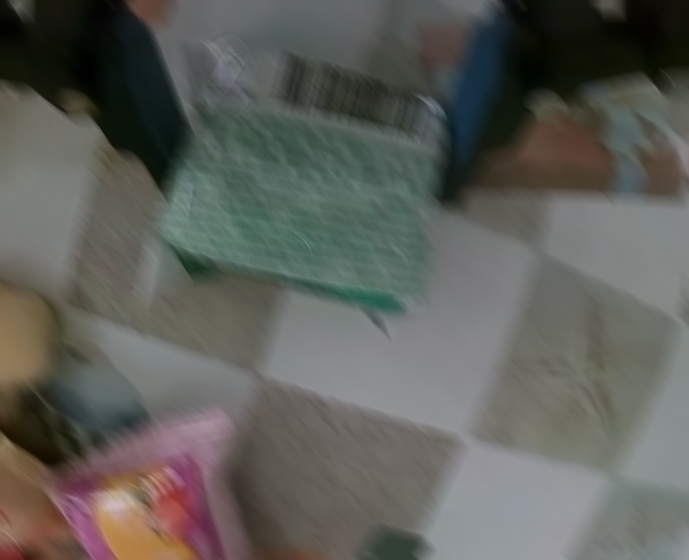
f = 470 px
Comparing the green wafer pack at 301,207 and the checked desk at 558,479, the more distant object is the checked desk.
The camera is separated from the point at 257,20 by 11.7cm.
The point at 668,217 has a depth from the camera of 13.0cm.
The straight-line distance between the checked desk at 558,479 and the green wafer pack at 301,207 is 12.3cm.
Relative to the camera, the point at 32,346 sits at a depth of 10.6cm.
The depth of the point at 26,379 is 10.6cm.
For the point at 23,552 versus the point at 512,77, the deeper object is the point at 23,552.
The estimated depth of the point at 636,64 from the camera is 6.8cm.
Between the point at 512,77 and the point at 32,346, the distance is 13.0cm.
